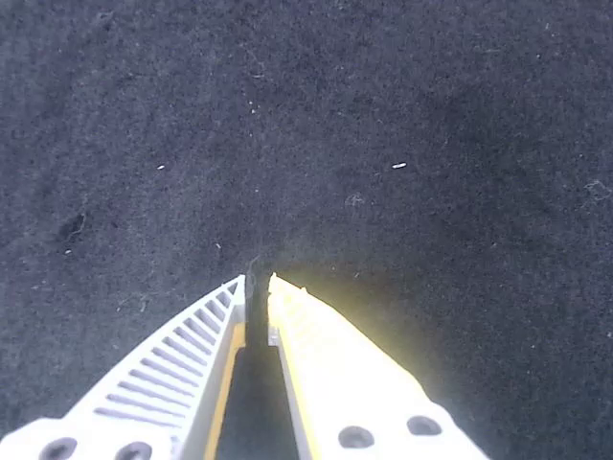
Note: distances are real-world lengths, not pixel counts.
distance from pixel 343,126 to pixel 200,415	3.9 in.
pixel 503,324 to pixel 390,172 dist	2.5 in.
pixel 503,324 vs pixel 200,415 closest	Pixel 200,415.
real distance pixel 549,419 to pixel 552,296	1.6 in.
range to pixel 552,296	5.8 in.
